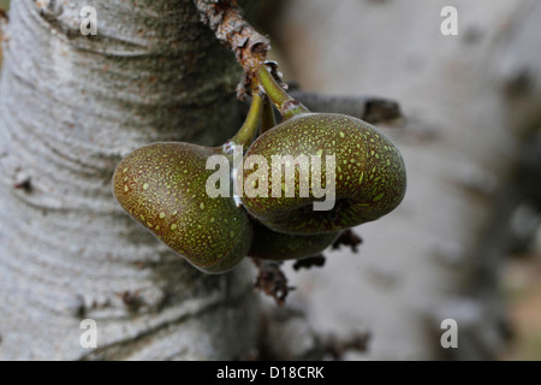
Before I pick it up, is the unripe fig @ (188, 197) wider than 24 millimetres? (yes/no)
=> Yes.
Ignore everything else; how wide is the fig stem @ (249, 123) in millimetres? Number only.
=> 4
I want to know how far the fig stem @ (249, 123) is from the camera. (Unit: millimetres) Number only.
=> 220
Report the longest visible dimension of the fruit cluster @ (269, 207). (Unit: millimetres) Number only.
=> 66
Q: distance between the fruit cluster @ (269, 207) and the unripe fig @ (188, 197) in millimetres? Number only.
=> 20
